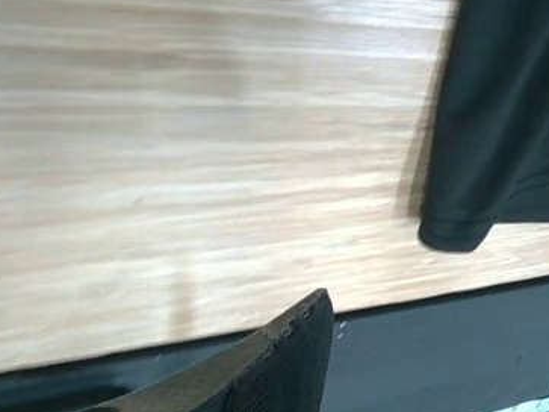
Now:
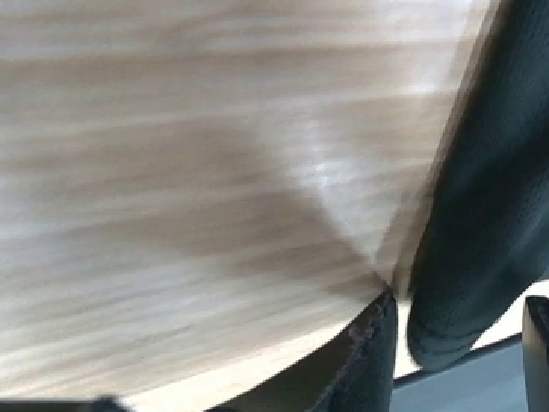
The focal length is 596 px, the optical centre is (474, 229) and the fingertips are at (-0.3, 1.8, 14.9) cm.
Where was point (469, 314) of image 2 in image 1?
[455, 205]
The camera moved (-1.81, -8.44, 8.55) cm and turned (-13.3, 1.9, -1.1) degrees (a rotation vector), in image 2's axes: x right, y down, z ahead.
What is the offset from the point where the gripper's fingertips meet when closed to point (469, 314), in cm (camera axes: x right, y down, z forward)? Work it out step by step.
In image 1: (455, 205)
Lens distortion: small
With the camera's turn undone = (455, 205) rotated by (13.3, -1.9, 1.1) degrees = (436, 62)
Shift in y = 62 - 314 = -252 px
Pixels from centre = 62 - 229 = -167 px
Depth = (focal length * move down - pixels from centre * move ahead) / shift = (596 * (-8.44) - (-167) * 8.55) / (-252) = (-5030.24 - (-1427.85)) / (-252) = -3602.39 / (-252) = 14.3 cm
Right of the camera = (x - centre x) * depth / focal length = (469 - 474) * 14.3 / 596 = -0.1 cm
Down from the camera = (y - centre y) * depth / focal length = (314 - 229) * 14.3 / 596 = 2.0 cm
From the fingertips = (right, down, depth) - fingertips = (-0.1, 2.0, 14.3) - (-0.3, 1.8, 14.9) = (0.2, 0.2, -0.6) cm
If I closed now, would that point be between the fingertips? yes
